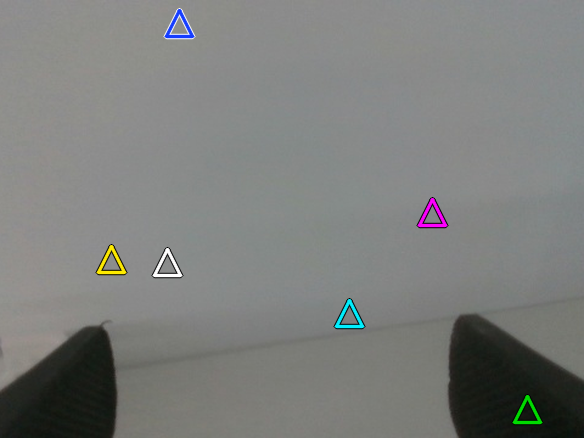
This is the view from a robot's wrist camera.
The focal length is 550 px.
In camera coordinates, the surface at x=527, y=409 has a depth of 8.9 centimeters.
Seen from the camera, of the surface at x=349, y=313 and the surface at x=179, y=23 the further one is the surface at x=349, y=313.
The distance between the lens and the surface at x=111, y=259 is 57.8 centimeters.
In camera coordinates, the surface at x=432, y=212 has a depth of 64.8 centimeters.
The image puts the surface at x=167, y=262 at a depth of 59.6 centimeters.
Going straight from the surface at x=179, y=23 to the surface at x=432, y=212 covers 35.0 centimeters.
